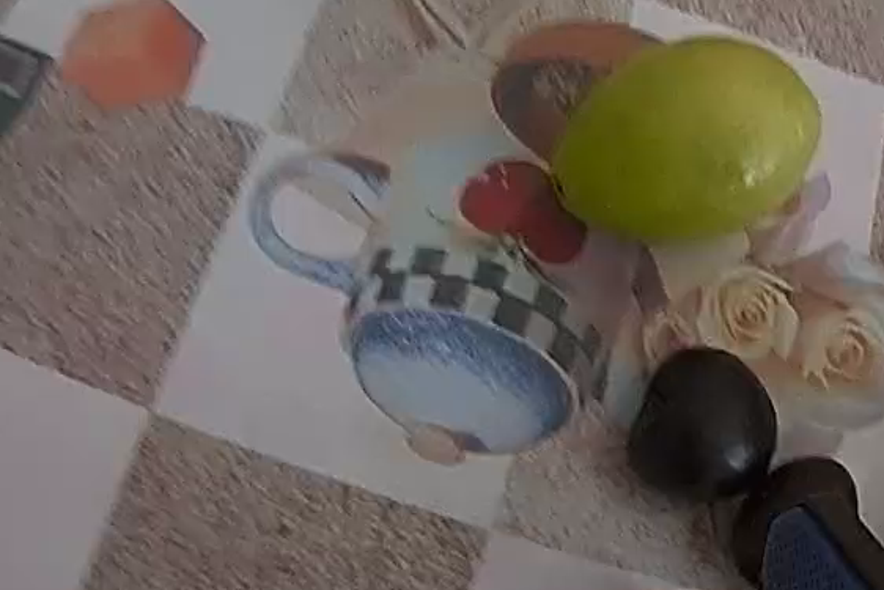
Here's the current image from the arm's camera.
**Question:** With x increasing rightward, is the step dx from the green mango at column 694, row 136 to the image centre positive?
**Answer:** no

**Question:** To slide the green mango away from the centre of the photo, which side of it should I push, right or left?
**Answer:** left

